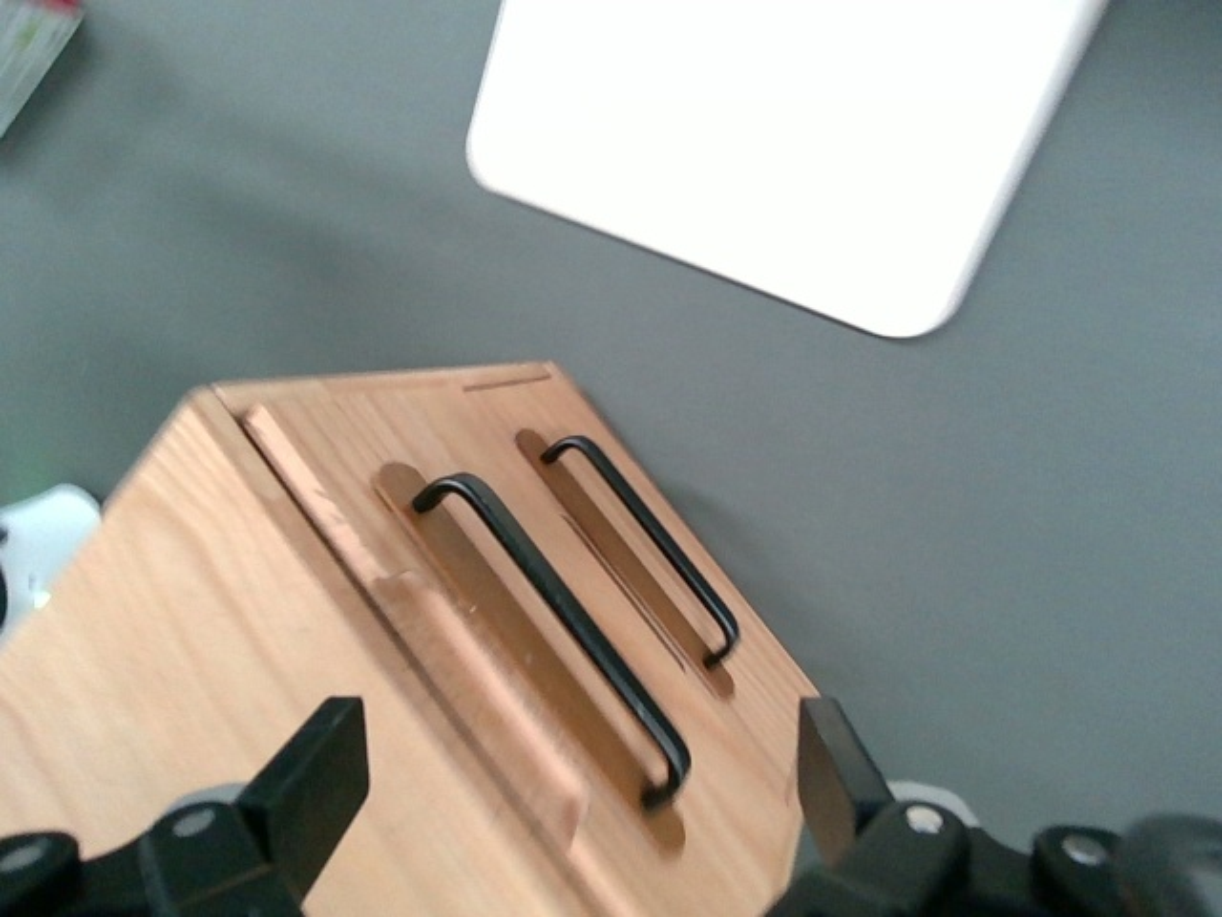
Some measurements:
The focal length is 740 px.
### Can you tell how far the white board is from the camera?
50.2cm

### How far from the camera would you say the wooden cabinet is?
30.0cm

